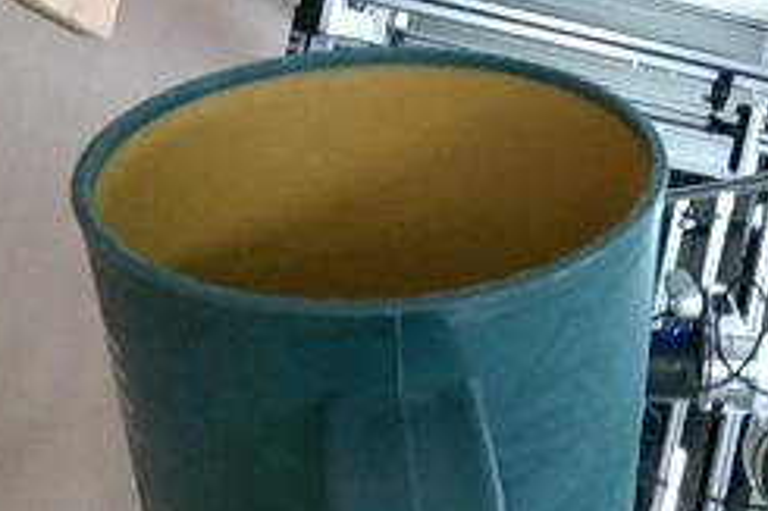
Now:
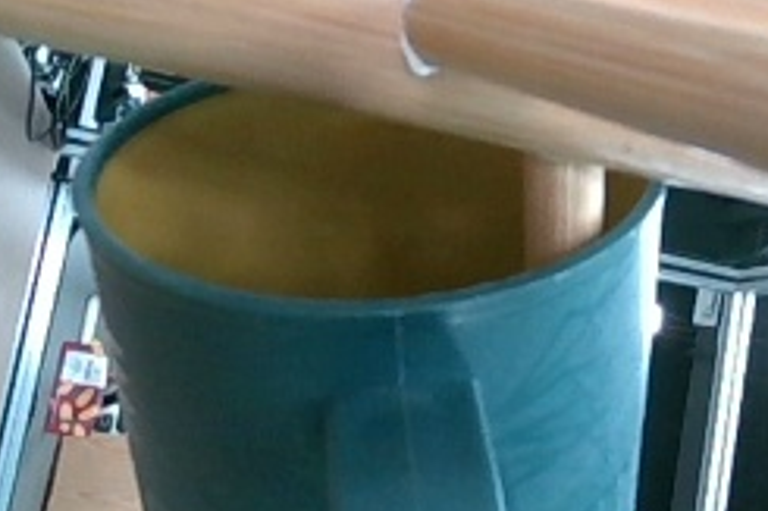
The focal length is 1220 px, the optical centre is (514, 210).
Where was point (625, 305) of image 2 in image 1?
moved
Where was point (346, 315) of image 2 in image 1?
moved
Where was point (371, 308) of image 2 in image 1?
moved
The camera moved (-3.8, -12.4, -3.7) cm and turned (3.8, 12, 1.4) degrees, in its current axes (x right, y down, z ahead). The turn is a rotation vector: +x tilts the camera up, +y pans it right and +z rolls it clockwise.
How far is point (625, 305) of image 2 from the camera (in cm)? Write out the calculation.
Same point in image 1: it moved, so can't triangulate
Depth ≈ 14.9 cm
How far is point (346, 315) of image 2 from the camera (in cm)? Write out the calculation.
Same point in image 1: it moved, so can't triangulate
Depth ≈ 12.8 cm
